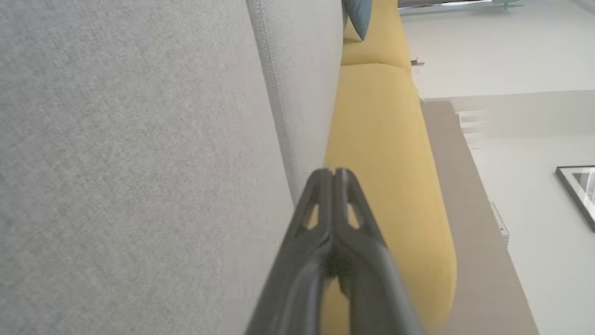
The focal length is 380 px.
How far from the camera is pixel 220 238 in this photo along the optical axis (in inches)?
11.40

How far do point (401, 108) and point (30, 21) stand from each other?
1267 millimetres

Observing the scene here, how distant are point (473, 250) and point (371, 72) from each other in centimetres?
82.7

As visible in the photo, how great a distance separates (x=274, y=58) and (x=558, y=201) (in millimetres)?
1577

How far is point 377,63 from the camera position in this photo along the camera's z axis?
168.3 centimetres

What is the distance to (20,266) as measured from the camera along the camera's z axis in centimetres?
14.6

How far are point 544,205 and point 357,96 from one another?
988 millimetres

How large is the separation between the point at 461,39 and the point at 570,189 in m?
1.438

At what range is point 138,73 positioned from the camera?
8.07 inches

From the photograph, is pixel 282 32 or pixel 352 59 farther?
pixel 352 59

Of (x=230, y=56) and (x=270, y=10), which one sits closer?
(x=230, y=56)

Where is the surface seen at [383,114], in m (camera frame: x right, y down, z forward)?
(0.296, -0.182, 1.276)

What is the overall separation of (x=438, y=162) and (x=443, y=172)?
7.0 cm

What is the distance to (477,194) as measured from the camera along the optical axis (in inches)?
52.03

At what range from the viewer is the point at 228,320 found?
30.1 centimetres

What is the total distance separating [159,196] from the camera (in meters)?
0.221

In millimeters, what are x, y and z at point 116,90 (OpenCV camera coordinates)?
(-88, -38, 188)

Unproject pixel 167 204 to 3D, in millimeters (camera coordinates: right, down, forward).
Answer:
(-75, 21, 228)

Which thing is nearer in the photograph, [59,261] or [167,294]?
[59,261]

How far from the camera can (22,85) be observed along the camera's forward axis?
144 millimetres

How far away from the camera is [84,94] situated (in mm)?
171

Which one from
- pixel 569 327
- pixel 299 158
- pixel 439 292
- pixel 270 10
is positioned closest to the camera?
pixel 270 10

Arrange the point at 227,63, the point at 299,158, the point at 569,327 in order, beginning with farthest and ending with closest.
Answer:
the point at 569,327 → the point at 299,158 → the point at 227,63
